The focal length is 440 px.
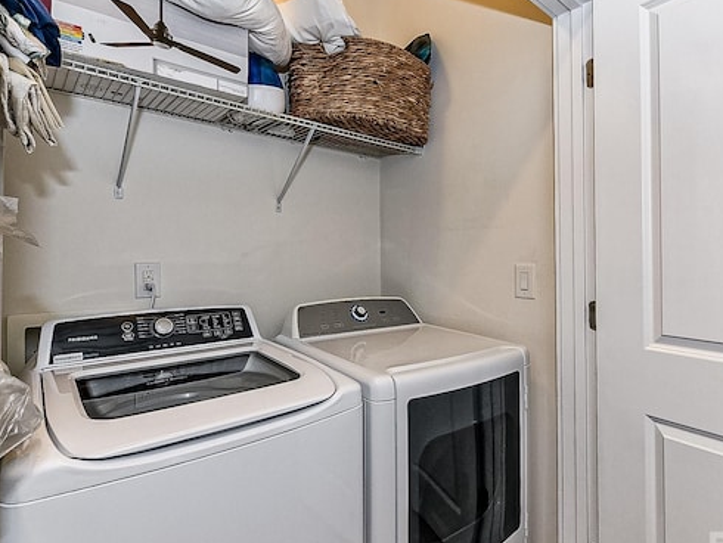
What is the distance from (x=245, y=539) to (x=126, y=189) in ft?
4.01

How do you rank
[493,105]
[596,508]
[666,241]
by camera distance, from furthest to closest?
[493,105], [596,508], [666,241]

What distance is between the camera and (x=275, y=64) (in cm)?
164

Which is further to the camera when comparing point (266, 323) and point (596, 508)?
point (266, 323)

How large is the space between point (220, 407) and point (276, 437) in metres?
0.14

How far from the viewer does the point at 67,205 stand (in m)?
1.51

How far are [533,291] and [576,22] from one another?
903 millimetres

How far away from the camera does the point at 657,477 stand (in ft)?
3.83

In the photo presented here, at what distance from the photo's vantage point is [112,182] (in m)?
1.58

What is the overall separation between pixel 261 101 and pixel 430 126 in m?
0.79

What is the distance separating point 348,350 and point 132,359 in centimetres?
65

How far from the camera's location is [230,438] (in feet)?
3.03

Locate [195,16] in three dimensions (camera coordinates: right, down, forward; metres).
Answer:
(-0.52, -0.80, 1.41)

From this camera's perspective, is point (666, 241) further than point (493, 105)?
No

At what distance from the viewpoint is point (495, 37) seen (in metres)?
1.69

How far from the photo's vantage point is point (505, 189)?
168cm

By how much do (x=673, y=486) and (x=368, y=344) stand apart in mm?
973

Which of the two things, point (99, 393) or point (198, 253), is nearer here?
point (99, 393)

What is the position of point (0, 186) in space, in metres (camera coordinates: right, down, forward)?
(-0.90, -0.21, 1.16)

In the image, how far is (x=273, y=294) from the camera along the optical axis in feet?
6.29

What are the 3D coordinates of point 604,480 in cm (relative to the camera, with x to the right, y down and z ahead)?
(73, 63, 129)

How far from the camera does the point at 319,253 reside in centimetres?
204

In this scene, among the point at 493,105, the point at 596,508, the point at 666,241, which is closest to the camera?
the point at 666,241
